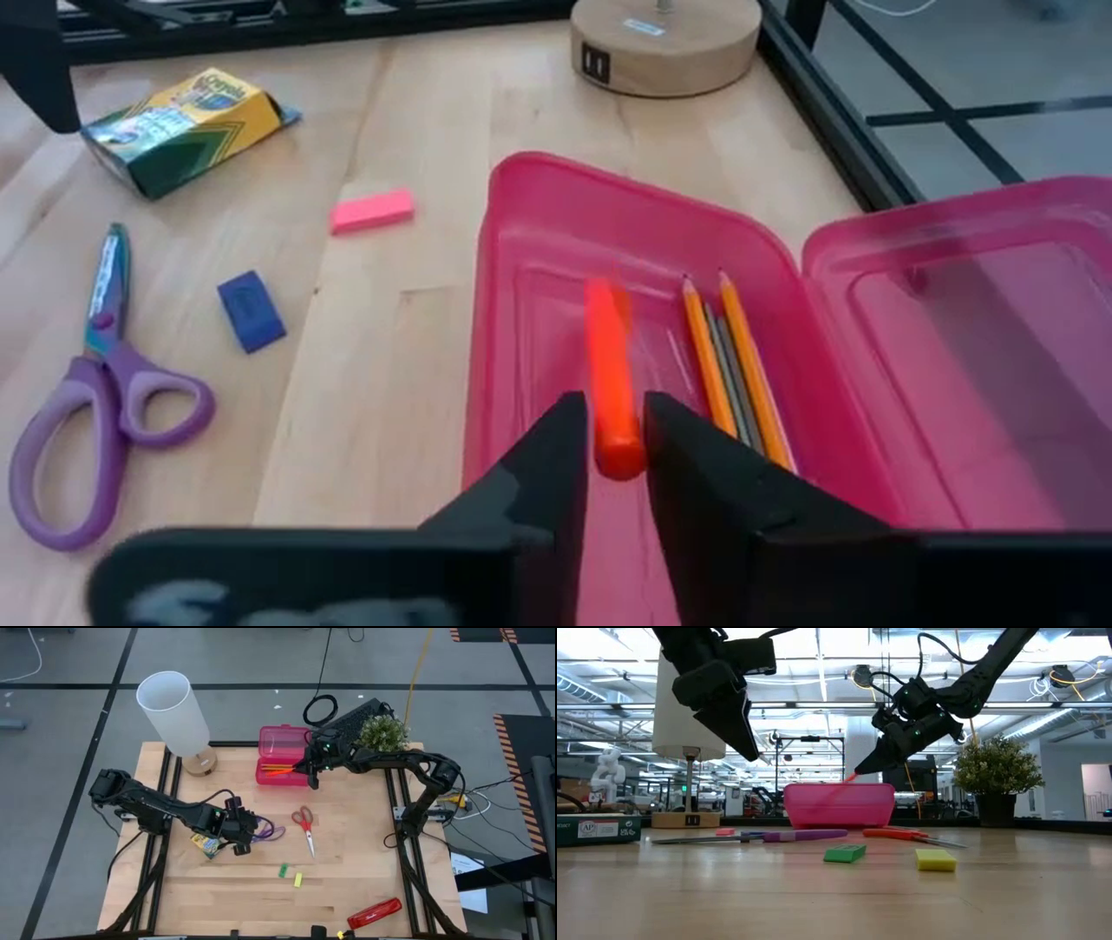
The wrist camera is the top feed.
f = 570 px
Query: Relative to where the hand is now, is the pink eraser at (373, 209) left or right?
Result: Left for the pink eraser at (373, 209).
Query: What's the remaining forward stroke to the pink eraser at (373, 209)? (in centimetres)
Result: Around 23.1 cm forward.
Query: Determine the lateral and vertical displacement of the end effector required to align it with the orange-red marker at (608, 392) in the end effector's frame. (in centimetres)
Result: 0.0 cm to the left and 0.2 cm up, then it's aligned.
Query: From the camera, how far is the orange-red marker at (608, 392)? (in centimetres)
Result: Estimated at 11.2 cm.
